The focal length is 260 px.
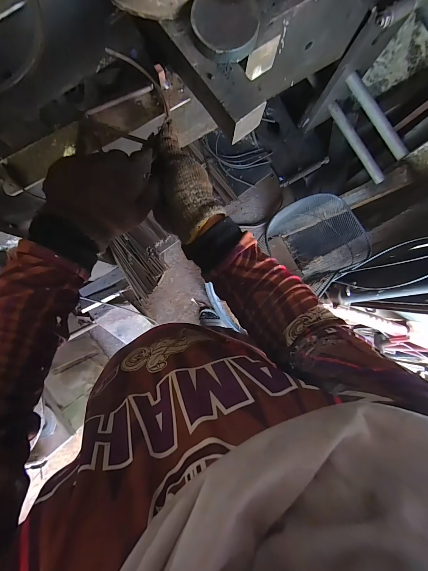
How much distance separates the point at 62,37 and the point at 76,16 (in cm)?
4.3

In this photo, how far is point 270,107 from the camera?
36.88 inches

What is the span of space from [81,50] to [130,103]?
0.904 feet

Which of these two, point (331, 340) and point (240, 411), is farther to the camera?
point (331, 340)

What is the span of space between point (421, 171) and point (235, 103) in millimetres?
756

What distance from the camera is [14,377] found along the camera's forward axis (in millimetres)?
232

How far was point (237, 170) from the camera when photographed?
94.2 cm

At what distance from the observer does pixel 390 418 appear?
137 mm

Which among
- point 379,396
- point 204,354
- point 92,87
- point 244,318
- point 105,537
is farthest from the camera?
point 92,87

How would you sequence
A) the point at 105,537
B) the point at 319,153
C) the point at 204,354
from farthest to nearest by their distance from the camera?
the point at 319,153 > the point at 204,354 > the point at 105,537

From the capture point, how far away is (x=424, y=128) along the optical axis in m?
0.74

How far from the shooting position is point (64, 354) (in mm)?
1038

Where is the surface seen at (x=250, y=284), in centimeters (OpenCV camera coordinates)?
(4.5, -0.1, 32.7)

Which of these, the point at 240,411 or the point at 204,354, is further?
the point at 204,354

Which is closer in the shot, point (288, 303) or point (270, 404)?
point (270, 404)

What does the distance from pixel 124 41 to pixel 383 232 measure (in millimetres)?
881

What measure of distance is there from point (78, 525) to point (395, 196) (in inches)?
42.44

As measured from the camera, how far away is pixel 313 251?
0.94 metres

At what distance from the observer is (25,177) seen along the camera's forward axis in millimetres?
349

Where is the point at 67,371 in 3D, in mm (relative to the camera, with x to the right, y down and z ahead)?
(-529, 310, 945)

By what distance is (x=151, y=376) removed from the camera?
29.4 centimetres

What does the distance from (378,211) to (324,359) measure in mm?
889

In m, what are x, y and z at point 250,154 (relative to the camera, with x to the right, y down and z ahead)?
(0.130, -0.474, 0.948)
